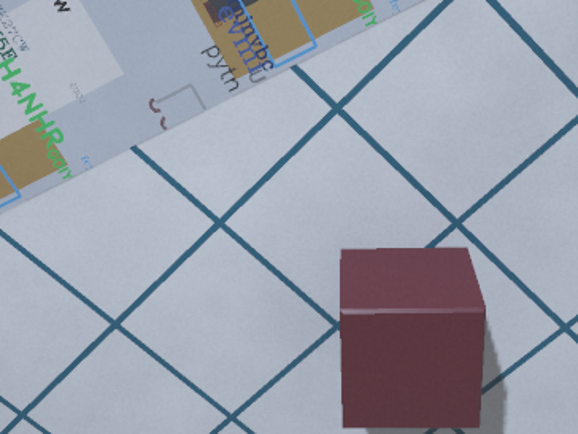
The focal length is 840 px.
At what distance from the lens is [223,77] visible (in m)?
0.212

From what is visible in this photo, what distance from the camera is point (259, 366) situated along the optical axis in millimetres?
246

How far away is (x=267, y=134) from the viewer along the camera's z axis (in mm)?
217

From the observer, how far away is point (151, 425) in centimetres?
25.7

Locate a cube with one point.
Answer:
[410,337]

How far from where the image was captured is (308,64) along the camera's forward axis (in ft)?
0.687

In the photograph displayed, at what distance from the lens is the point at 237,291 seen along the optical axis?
23.7 centimetres
